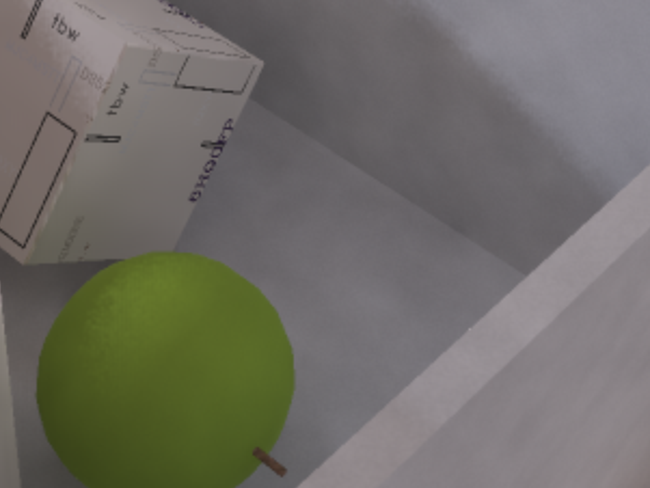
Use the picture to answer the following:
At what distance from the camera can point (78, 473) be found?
41.2cm

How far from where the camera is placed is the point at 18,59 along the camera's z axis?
1.448 ft

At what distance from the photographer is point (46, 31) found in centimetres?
43.6

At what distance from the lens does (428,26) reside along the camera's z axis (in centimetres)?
48.2

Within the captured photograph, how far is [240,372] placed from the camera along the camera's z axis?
401mm

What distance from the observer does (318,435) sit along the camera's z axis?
0.465 m

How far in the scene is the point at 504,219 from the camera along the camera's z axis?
1.664 feet

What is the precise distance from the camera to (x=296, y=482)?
45.3cm
